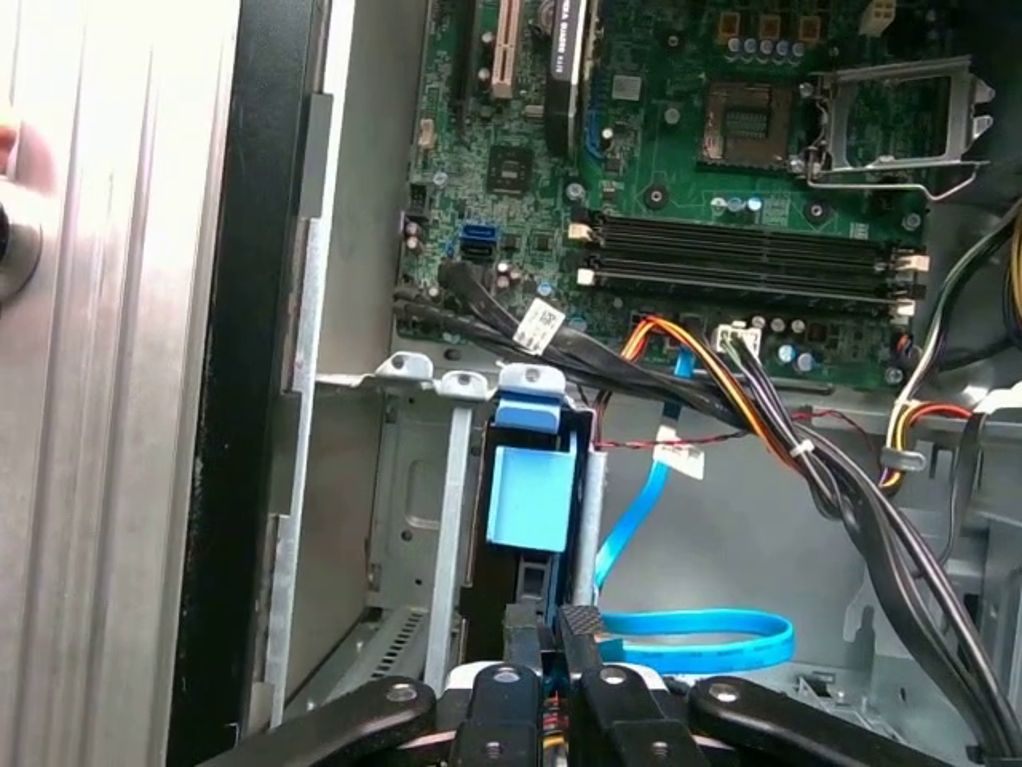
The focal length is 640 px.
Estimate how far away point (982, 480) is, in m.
0.230
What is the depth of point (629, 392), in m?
0.251
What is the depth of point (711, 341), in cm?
28.5
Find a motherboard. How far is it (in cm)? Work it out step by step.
Position in the image: (714, 166)
Edge pixels: (416, 134), (932, 199)
Span in the image = √((932 − 416)² + (199 − 134)²) = 520 px
Real span ≈ 24.5 cm
Distance = focal length × real span / span in the image = 640 × 24.5 / 520 = 30.2 cm
